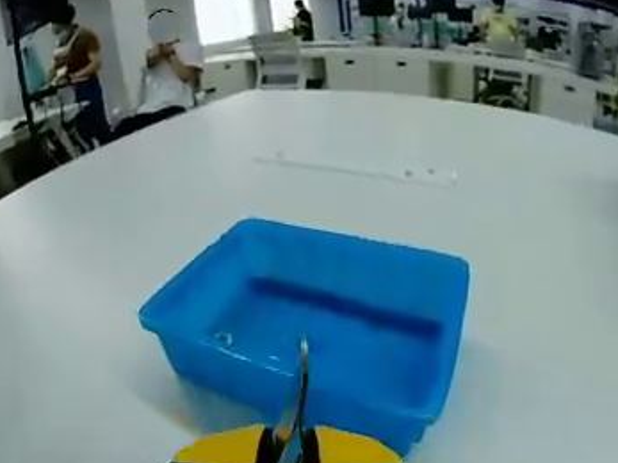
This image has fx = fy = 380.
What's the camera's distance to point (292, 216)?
About 393 mm.
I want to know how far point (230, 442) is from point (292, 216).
About 316 mm.
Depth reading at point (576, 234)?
About 332 mm.
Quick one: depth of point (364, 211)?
About 393 mm.
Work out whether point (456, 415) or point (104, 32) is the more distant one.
Point (104, 32).
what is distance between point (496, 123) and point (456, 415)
About 683 mm.
